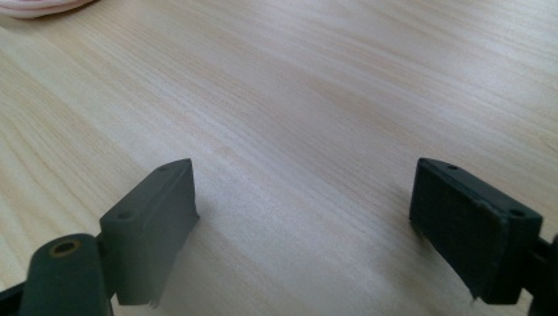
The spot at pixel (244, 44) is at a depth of 15 cm.
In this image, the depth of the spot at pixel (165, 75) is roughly 14 cm.
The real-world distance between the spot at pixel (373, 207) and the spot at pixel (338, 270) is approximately 3 cm.
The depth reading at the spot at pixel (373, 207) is 11 cm.
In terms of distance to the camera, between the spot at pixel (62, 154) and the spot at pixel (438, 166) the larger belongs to the spot at pixel (62, 154).
